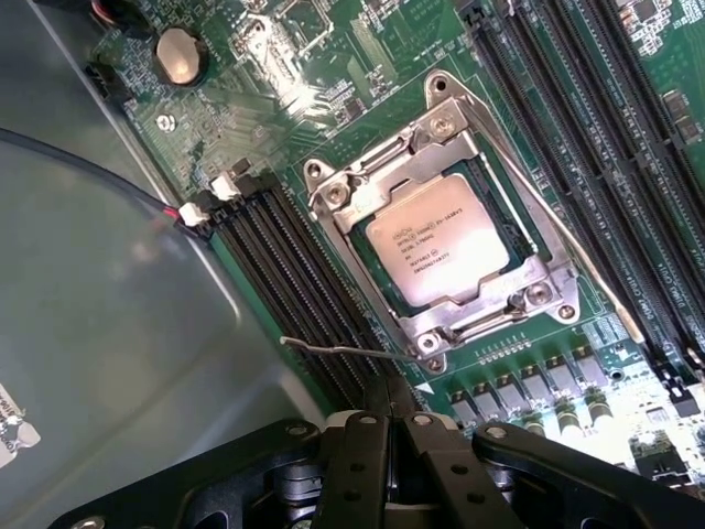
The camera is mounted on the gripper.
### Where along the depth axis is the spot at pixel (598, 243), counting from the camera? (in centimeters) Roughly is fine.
15 centimeters

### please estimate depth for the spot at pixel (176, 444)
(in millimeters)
144 millimeters

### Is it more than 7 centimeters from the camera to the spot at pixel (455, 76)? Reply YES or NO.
YES

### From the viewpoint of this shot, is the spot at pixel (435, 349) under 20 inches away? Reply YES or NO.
YES

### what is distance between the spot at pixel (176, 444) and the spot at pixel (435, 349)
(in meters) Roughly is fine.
0.10 meters

